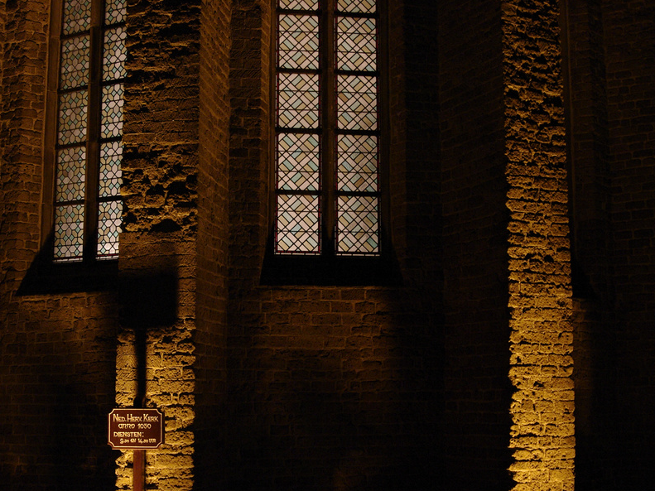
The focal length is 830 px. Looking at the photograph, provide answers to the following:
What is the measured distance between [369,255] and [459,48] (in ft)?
7.43

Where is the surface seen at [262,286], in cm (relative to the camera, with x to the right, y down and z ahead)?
(-64, 40, 800)

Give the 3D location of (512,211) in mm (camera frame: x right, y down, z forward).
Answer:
(1691, -308, 7740)

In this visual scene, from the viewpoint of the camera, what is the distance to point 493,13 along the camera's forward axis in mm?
8143

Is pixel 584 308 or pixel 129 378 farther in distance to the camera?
pixel 584 308

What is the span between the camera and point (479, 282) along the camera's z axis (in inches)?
313

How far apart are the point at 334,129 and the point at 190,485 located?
3.86m

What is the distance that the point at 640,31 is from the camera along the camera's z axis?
33.6ft

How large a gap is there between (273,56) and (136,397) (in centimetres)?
378

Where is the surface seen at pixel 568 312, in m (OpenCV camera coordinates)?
(2.24, 0.63, 7.90)

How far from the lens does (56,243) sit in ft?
28.8

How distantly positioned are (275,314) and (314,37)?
299 cm

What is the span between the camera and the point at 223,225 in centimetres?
787

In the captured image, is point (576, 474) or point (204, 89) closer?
point (204, 89)

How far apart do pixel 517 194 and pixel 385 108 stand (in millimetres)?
1790

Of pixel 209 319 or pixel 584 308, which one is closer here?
pixel 209 319

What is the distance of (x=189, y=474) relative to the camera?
683cm

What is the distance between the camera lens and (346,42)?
8.85 meters

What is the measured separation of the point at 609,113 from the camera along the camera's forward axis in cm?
1022

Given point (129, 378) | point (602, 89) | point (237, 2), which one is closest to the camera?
point (129, 378)

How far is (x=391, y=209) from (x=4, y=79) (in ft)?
14.9

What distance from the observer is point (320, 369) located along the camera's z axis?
26.4 ft

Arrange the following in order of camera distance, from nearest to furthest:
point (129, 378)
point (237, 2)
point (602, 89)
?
point (129, 378) < point (237, 2) < point (602, 89)
